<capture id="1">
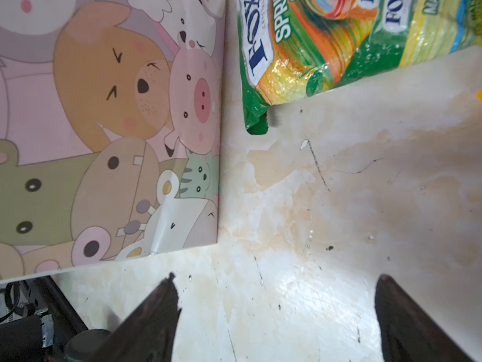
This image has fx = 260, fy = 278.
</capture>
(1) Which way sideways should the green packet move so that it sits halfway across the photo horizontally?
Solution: left
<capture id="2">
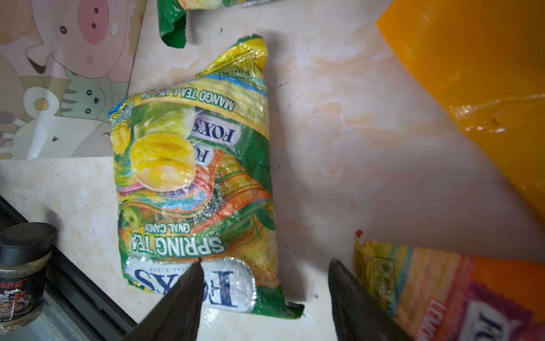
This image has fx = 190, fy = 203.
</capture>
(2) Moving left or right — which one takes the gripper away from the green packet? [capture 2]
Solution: right
